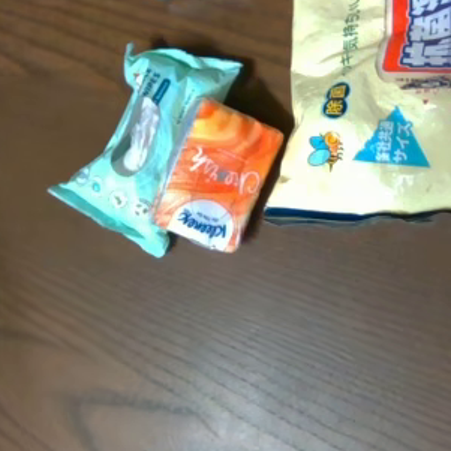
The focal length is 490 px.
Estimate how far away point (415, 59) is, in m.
0.22
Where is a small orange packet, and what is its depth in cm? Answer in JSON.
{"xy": [229, 147], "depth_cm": 25.7}
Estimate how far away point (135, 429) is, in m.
0.32
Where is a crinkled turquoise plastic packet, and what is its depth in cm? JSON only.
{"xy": [113, 191], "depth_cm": 28.8}
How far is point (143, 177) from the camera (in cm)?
28.0
